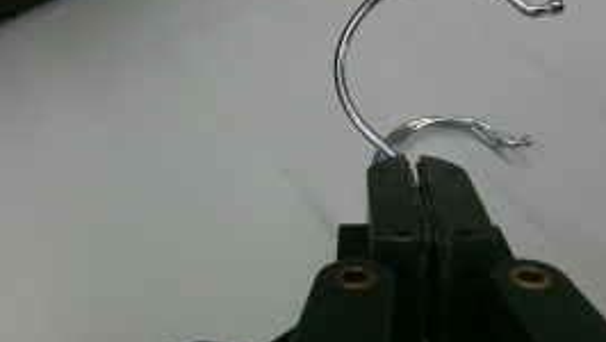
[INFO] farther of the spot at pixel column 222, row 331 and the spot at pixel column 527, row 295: spot at pixel column 222, row 331
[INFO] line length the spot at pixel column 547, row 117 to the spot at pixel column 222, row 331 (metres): 0.134
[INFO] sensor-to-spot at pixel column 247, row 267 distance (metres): 0.165
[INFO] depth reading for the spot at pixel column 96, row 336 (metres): 0.162
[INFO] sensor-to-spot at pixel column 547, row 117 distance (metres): 0.172
